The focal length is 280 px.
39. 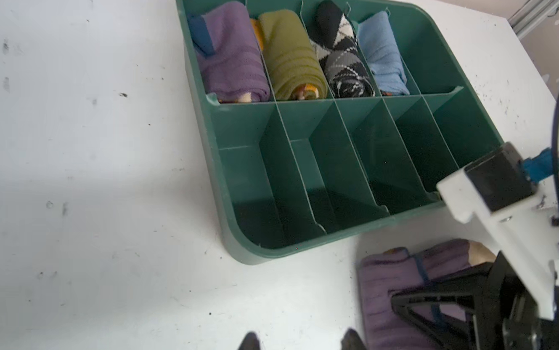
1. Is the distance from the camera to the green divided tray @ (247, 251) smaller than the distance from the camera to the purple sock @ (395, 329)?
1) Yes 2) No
1
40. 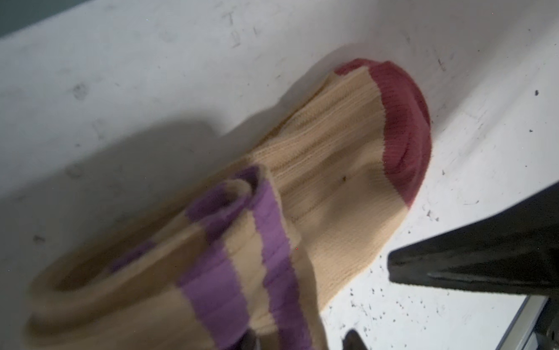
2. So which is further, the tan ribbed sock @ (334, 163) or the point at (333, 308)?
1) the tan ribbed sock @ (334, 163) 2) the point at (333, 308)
2
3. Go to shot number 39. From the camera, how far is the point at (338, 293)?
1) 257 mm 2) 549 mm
1
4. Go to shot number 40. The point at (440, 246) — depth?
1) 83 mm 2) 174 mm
1
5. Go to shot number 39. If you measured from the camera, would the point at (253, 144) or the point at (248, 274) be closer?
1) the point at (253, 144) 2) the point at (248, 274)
2
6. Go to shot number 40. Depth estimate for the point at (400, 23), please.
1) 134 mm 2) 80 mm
1
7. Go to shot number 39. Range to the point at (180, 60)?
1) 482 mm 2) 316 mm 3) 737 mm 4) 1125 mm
2
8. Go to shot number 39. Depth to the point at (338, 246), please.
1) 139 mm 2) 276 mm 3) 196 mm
2
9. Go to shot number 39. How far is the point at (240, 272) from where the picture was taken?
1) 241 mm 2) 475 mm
1
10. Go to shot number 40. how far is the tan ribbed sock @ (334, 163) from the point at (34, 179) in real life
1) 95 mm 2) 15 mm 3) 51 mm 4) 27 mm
1
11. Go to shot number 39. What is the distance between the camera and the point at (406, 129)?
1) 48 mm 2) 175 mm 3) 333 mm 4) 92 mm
3
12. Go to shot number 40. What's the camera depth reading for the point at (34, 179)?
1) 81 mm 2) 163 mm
1
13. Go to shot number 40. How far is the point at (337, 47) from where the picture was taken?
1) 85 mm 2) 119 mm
2
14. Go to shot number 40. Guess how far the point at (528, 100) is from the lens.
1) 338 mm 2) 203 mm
2
